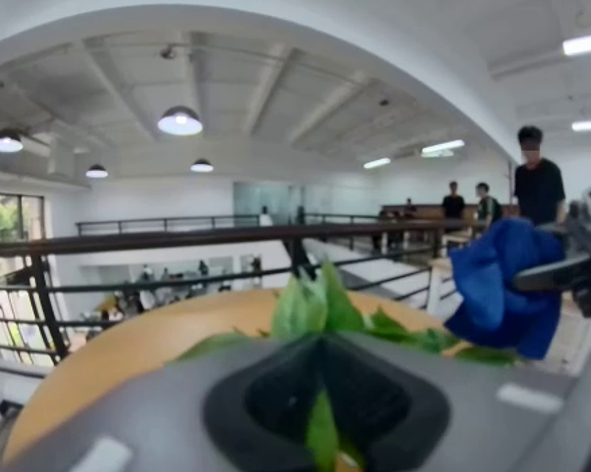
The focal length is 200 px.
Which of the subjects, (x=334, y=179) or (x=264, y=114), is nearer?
(x=264, y=114)

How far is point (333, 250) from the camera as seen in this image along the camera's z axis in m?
5.201

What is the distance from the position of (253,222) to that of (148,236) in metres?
6.057

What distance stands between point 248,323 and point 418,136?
22.093 ft

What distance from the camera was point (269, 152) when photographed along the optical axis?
6.556m

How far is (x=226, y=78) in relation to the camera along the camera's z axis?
3281mm

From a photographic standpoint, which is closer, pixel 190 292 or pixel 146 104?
pixel 146 104

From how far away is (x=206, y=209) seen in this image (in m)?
6.064

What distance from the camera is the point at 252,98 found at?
4098 millimetres

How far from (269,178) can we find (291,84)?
3457 mm

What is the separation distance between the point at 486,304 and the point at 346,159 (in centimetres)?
794.4

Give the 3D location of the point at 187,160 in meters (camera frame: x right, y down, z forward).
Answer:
(-3.278, -2.243, 5.616)

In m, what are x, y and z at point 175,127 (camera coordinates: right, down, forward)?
(-1.509, -1.333, 2.175)

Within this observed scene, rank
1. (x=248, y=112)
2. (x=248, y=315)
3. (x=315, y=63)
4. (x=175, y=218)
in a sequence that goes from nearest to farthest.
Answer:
(x=248, y=315) → (x=315, y=63) → (x=248, y=112) → (x=175, y=218)

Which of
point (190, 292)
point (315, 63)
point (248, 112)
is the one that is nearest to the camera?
point (315, 63)

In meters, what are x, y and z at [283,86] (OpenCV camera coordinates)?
(-0.305, -3.059, 3.604)

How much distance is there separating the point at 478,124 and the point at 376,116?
323.2cm

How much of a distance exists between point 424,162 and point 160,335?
24.735 feet

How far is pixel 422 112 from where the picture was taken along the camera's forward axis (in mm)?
3756

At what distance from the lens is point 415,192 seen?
6.108m

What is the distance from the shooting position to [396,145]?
19.504ft

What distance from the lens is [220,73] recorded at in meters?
3.084

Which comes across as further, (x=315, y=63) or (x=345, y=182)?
(x=345, y=182)
